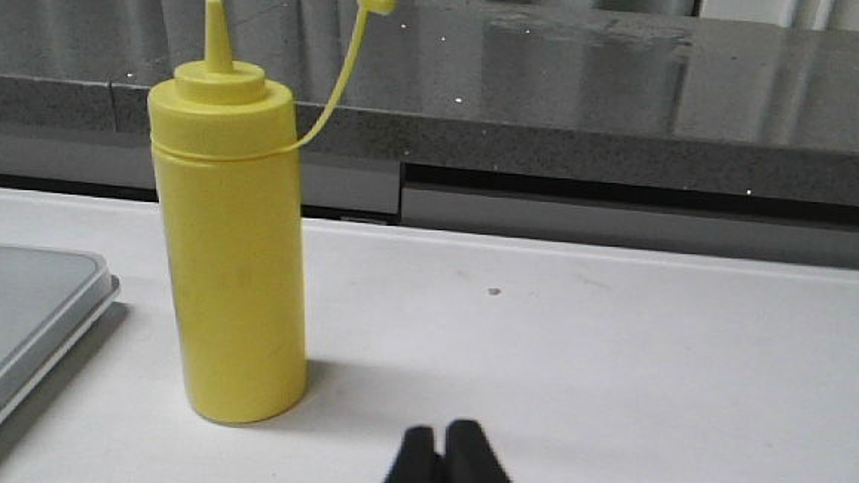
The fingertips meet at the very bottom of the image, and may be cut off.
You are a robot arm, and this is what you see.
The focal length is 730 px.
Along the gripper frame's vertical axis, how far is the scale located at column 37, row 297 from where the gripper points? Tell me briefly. You'd move 77 mm down.
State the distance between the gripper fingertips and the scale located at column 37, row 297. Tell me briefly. approx 357 mm
